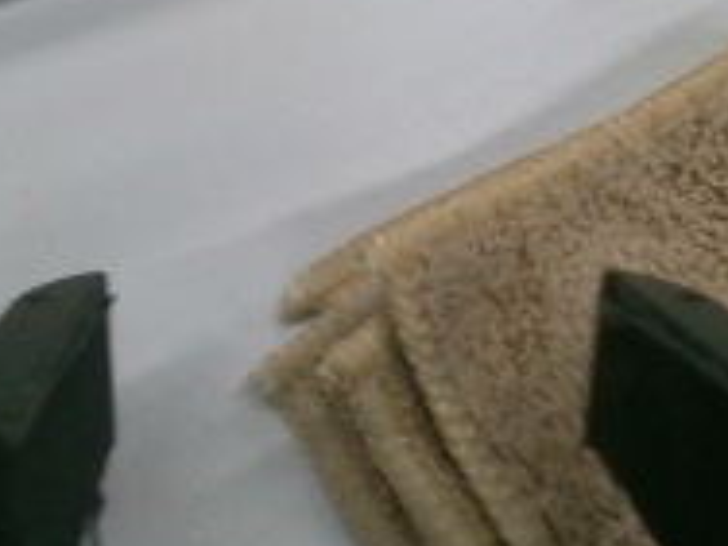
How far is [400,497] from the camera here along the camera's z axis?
0.378ft

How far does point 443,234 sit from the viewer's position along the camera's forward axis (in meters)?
0.12

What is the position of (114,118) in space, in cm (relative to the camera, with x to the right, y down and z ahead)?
(-4.3, -2.7, 14.1)

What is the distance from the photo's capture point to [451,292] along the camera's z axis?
0.395 feet

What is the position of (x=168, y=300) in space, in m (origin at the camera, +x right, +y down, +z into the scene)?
(-0.031, 0.004, 0.129)

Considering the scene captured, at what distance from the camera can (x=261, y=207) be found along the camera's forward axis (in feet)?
0.46

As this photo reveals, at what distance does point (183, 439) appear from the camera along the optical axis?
0.12m

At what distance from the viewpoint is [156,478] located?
11.7 centimetres

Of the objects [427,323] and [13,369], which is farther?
[427,323]

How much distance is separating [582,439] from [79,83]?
0.10 m

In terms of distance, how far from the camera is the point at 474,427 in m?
0.12

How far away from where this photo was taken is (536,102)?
6.41 inches

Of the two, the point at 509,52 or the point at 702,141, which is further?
the point at 509,52

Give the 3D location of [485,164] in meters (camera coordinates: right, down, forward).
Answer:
(0.021, -0.019, 0.154)

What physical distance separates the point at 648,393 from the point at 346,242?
63 millimetres

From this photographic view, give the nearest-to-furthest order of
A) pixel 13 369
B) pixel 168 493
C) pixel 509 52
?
pixel 13 369 → pixel 168 493 → pixel 509 52

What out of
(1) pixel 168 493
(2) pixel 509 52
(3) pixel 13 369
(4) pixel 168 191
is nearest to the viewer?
(3) pixel 13 369

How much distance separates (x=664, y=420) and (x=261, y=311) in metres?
0.07

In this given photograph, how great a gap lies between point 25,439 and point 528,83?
126 mm

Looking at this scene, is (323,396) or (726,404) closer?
(726,404)

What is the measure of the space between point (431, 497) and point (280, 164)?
62mm

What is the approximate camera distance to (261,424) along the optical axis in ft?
0.41

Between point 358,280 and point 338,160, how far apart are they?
2.9 centimetres
